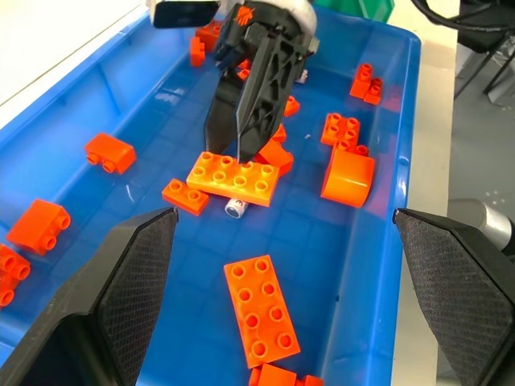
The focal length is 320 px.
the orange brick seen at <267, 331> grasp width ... 3 cm.
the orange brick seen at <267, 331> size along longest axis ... 6 cm.
